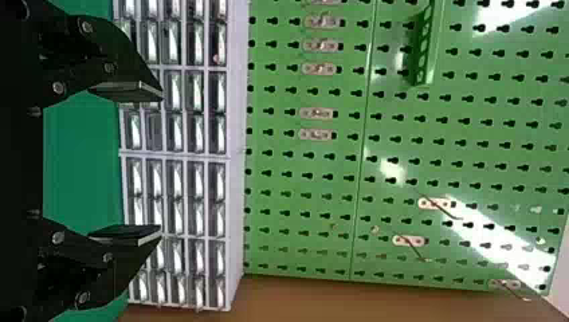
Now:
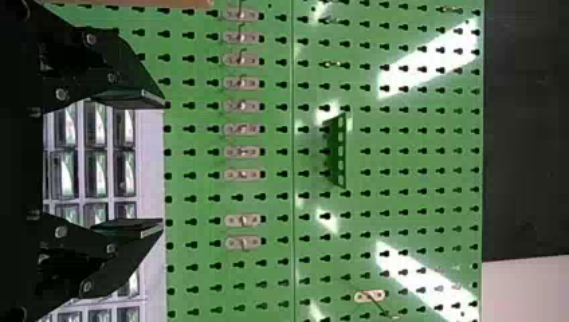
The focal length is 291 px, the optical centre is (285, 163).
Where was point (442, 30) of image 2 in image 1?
out of view
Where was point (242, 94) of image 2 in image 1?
out of view
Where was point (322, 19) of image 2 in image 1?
out of view
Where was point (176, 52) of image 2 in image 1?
out of view
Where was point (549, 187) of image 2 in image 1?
out of view
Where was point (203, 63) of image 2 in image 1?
out of view
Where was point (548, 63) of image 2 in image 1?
out of view
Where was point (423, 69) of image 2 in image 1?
out of view
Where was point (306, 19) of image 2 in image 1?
out of view
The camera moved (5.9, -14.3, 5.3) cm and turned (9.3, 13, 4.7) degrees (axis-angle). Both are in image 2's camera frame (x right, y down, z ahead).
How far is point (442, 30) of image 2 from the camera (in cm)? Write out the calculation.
Same point in image 1: out of view, so can't triangulate
Depth by eye: about 79.0 cm
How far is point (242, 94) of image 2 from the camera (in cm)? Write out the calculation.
Same point in image 1: out of view, so can't triangulate
Depth by eye: about 69.9 cm
